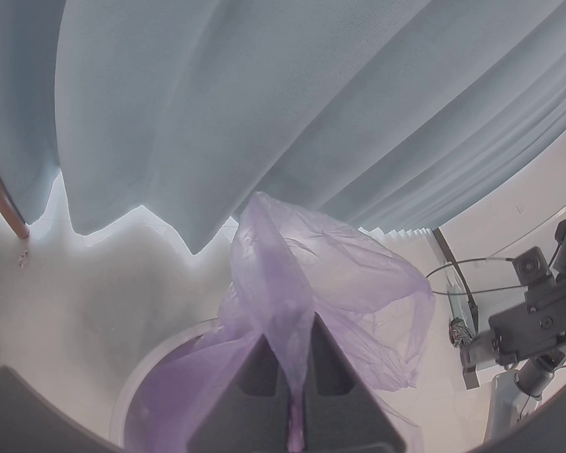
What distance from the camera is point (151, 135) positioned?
0.253 meters

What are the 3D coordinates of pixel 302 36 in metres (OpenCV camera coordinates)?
(0.016, -0.168, 0.143)

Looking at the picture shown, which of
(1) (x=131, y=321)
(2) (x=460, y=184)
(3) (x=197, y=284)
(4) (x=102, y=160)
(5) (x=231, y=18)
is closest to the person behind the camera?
(5) (x=231, y=18)

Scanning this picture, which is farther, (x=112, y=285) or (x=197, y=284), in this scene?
(x=197, y=284)

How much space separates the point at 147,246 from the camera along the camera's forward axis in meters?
0.388

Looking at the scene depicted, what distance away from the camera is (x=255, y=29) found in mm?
150

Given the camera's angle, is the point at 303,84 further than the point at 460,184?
No

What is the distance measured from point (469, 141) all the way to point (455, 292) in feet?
4.679

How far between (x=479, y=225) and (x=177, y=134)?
7.452ft

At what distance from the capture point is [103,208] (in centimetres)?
28.1

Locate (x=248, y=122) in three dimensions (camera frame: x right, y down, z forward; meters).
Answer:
(-0.038, -0.113, 0.213)

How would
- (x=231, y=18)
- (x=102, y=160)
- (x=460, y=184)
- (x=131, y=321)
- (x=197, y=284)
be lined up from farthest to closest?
1. (x=460, y=184)
2. (x=197, y=284)
3. (x=131, y=321)
4. (x=102, y=160)
5. (x=231, y=18)

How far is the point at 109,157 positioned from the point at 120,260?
8.52 inches

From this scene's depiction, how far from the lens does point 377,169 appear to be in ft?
1.477

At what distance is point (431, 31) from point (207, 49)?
0.284 m

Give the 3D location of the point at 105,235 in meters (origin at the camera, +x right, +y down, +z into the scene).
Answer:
(-0.345, 0.025, 0.341)

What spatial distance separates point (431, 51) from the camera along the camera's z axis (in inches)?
7.09

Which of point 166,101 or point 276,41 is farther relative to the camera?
point 166,101

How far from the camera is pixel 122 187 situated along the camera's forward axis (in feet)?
0.944

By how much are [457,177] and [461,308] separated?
110.8cm

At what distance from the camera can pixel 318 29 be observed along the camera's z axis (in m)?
0.135

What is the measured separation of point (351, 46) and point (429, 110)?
0.180 meters

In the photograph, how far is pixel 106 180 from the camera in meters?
0.243
